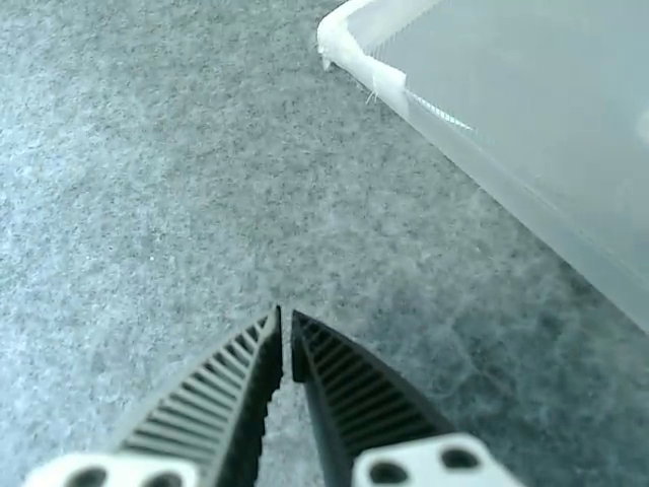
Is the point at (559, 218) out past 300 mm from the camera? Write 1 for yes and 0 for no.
0
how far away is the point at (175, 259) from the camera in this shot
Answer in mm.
214 mm
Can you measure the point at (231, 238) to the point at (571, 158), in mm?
149 mm
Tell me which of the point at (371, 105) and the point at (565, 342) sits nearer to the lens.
the point at (565, 342)
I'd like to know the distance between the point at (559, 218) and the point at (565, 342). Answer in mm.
48 mm
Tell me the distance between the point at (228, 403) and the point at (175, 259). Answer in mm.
137 mm
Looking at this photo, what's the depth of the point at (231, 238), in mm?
213 mm
